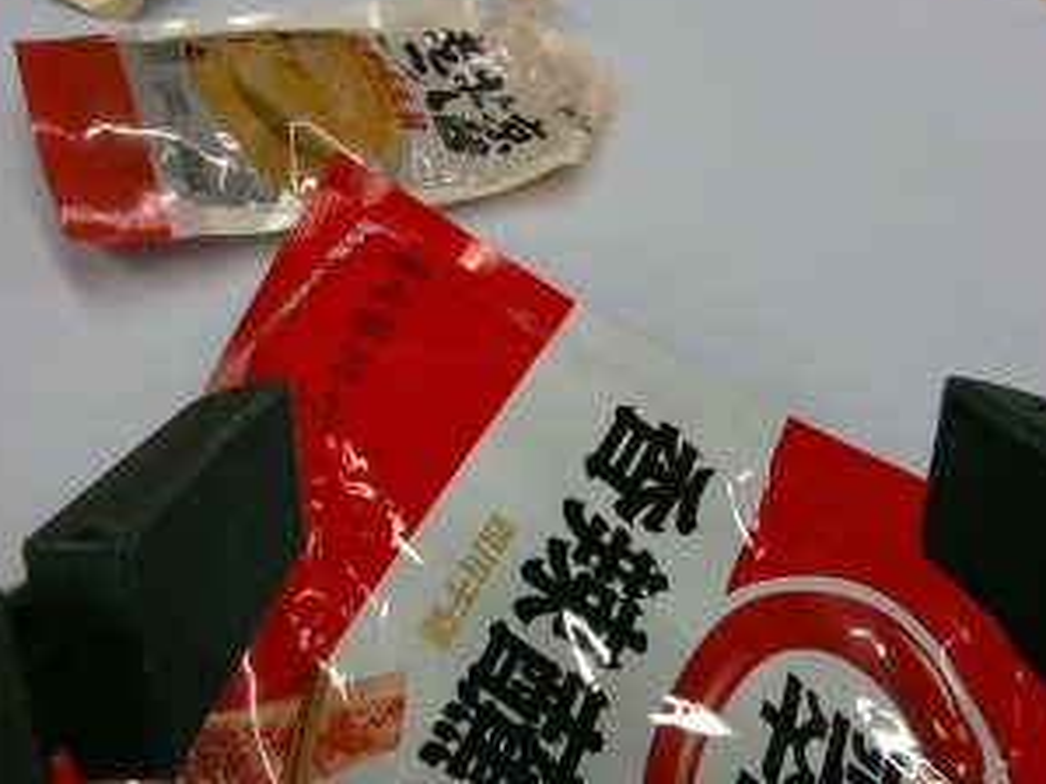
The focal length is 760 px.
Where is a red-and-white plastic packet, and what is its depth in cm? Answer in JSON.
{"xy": [197, 117], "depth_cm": 18.2}
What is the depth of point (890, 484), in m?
0.17
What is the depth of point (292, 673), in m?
0.12
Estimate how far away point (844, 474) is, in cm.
17.4
